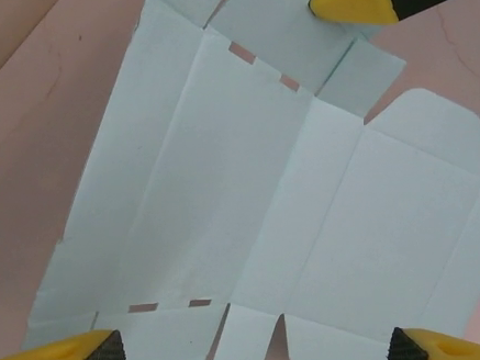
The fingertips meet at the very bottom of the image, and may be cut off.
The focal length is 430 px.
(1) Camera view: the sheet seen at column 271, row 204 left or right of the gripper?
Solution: right
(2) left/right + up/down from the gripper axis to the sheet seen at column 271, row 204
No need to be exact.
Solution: right 1 centimeter, down 6 centimeters
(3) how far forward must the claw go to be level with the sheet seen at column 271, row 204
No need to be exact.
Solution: 18 centimeters
